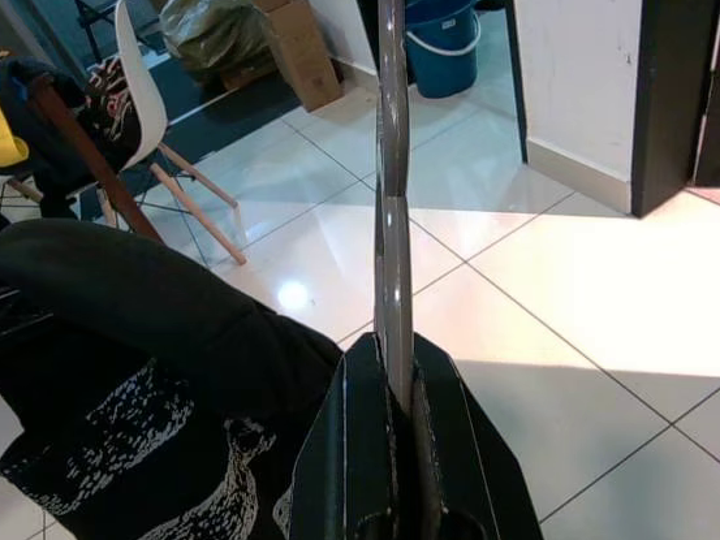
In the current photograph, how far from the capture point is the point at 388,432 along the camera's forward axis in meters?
0.074

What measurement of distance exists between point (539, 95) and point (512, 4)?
0.221 meters

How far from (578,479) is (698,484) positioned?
6.60 inches

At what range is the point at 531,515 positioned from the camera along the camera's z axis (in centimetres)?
6.8

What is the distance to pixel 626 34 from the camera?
1029 millimetres

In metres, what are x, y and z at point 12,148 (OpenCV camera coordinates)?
(-0.695, -0.241, 1.053)

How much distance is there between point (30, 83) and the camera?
1097mm

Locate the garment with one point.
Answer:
[149, 402]

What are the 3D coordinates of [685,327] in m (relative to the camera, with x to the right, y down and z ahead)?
(0.594, 0.106, 1.002)

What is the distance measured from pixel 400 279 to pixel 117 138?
1.404 metres

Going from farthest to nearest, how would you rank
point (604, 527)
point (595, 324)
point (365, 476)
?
1. point (595, 324)
2. point (604, 527)
3. point (365, 476)

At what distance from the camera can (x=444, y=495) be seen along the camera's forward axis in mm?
66

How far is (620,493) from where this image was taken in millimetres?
853

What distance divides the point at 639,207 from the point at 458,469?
1323 mm

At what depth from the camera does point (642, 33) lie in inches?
39.49

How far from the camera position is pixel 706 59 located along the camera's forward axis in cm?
107.3

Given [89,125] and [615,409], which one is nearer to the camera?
[615,409]

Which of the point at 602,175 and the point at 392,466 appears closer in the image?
the point at 392,466
